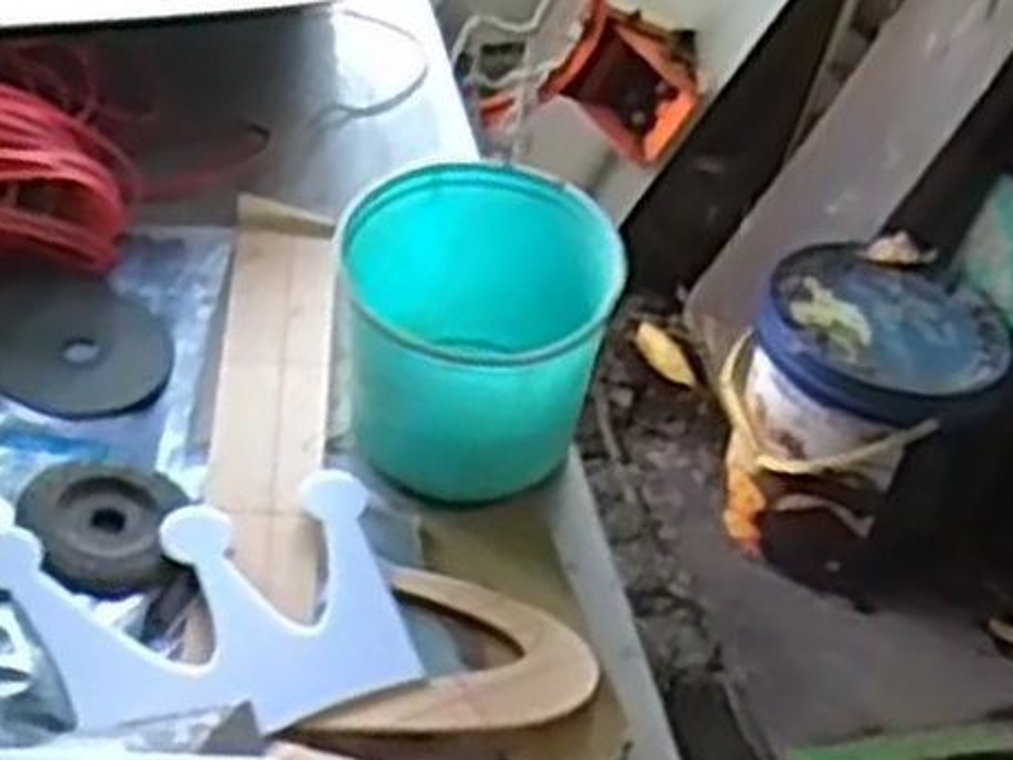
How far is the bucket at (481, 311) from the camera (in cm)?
77.8
